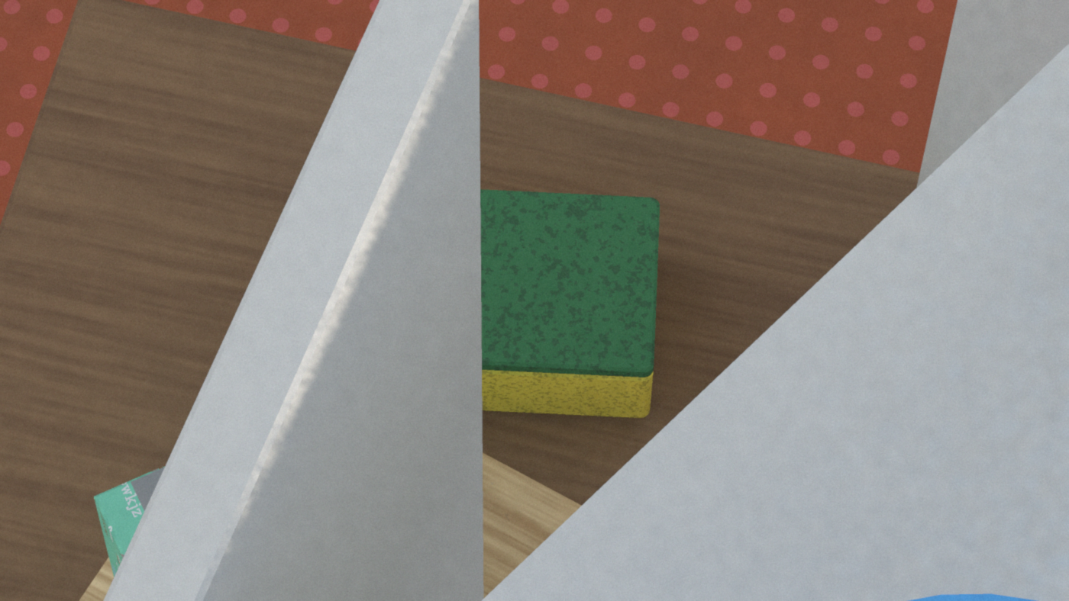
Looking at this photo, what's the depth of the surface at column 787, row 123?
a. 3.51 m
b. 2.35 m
b.
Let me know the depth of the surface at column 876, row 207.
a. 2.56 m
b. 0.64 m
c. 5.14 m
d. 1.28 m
d.
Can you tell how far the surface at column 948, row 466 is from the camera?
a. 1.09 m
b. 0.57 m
b.
